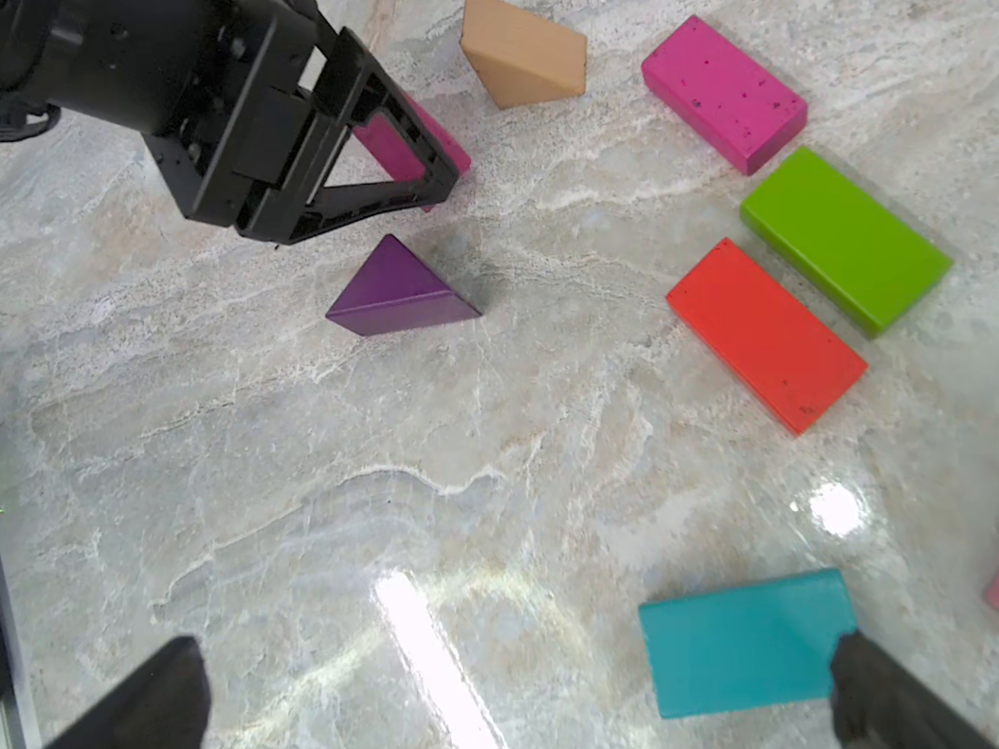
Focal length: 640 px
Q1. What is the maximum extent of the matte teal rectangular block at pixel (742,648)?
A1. approx. 60 millimetres

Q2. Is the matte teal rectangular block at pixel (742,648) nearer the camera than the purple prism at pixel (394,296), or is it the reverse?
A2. the matte teal rectangular block

